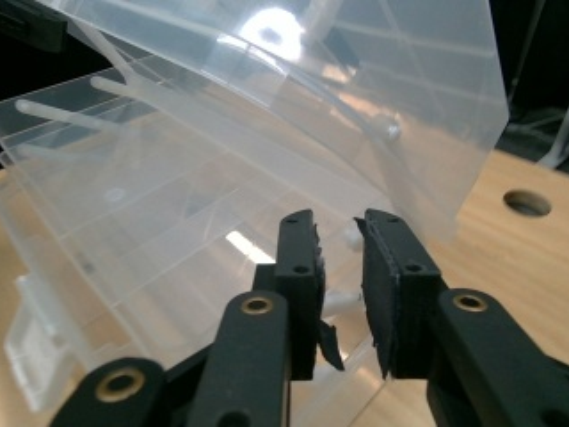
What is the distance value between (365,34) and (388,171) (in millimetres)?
59

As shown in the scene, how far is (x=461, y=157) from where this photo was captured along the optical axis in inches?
7.90

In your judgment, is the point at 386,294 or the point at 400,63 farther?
the point at 400,63

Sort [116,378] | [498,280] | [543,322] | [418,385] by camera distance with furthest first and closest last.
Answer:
[498,280]
[543,322]
[418,385]
[116,378]

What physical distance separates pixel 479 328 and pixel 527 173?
0.485 metres

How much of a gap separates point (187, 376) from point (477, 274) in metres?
0.343

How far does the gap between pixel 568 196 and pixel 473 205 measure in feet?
0.367

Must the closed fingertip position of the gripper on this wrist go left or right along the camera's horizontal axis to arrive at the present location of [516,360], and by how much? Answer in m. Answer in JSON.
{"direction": "right", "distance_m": 0.018}

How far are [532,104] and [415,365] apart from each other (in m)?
2.261

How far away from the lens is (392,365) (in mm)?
79

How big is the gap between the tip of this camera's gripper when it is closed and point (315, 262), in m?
0.029

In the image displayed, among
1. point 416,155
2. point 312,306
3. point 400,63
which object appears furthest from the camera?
point 416,155

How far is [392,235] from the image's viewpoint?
9.2 centimetres

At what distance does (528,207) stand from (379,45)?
36.6 cm

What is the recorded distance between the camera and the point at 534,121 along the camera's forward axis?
1.799 m

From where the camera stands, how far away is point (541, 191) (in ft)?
1.414

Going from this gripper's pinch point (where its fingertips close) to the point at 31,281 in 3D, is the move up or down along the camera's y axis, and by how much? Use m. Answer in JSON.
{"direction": "down", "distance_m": 0.036}

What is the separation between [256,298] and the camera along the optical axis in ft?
0.233

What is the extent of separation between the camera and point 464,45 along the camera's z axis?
0.172 meters

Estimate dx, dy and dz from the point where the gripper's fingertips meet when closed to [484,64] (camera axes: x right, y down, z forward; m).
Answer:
(0.083, -0.080, 0.072)

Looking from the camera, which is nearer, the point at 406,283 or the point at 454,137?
the point at 406,283

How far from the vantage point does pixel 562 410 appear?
4.4 cm

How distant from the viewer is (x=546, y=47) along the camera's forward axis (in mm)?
1697

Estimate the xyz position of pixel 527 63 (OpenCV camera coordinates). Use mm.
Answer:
(1175, -728, 1792)

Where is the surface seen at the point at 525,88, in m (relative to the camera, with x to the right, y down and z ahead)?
(1.208, -0.629, 1.858)

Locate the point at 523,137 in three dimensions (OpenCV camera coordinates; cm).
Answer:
(109.5, -34.6, 169.8)

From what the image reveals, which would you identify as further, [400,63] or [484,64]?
[484,64]
